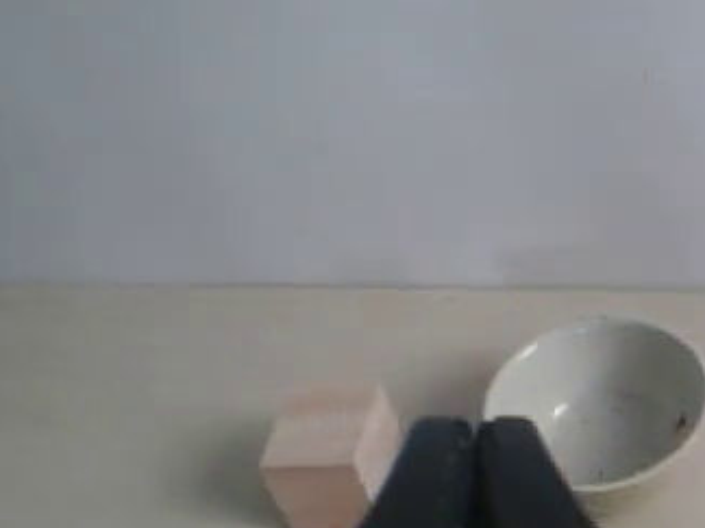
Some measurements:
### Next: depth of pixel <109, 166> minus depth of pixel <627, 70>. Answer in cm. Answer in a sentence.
The difference in camera distance, pixel <109, 166> minus pixel <627, 70>, is 23.4 centimeters.

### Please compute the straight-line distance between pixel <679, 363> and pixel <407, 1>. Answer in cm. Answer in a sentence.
A string stretched from pixel <679, 363> to pixel <407, 1> would measure 26.7 centimeters.

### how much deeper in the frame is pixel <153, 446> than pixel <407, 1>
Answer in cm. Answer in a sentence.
The front-to-back separation from pixel <407, 1> back to pixel <153, 446> is 13.0 centimeters.

